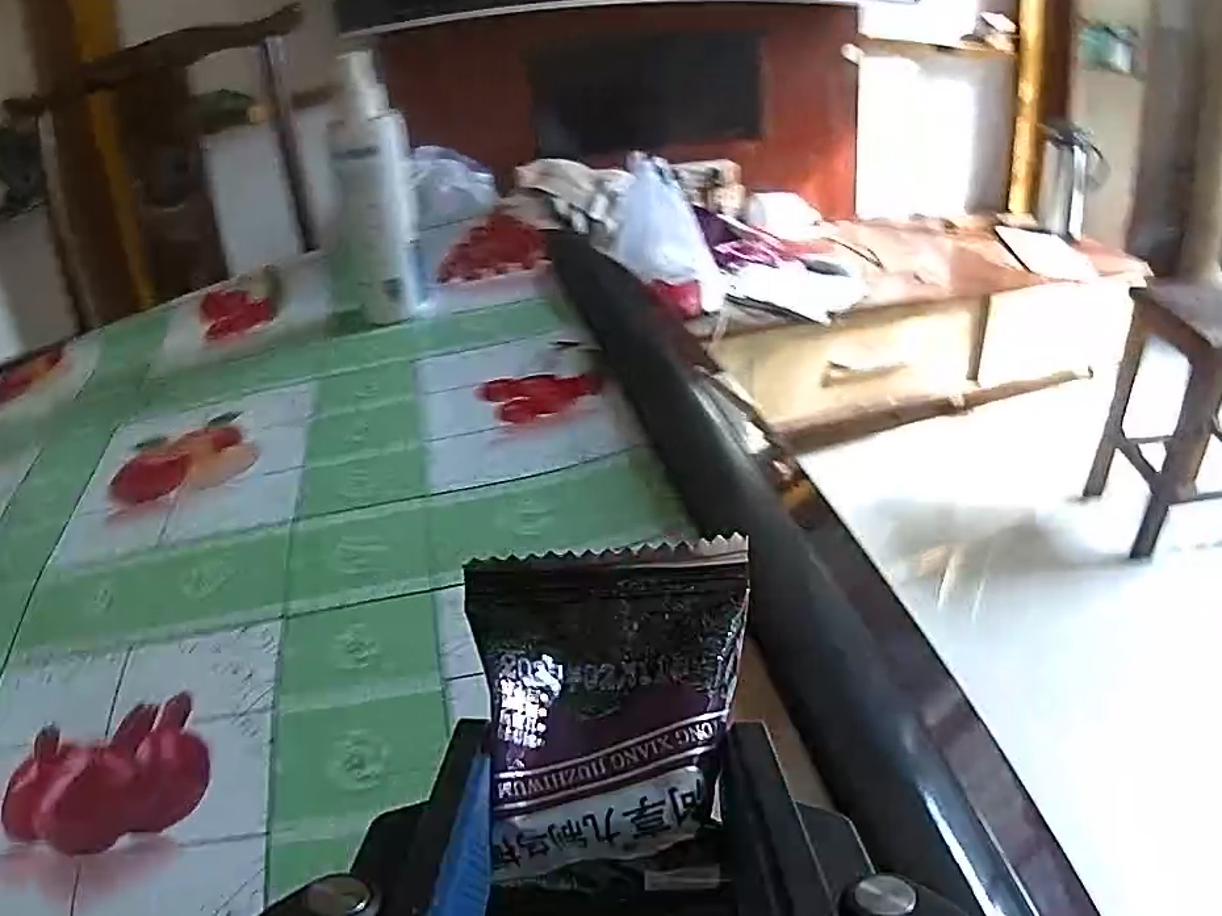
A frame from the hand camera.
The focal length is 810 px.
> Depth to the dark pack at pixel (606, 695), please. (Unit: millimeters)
116 mm.
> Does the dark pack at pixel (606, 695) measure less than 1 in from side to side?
No.
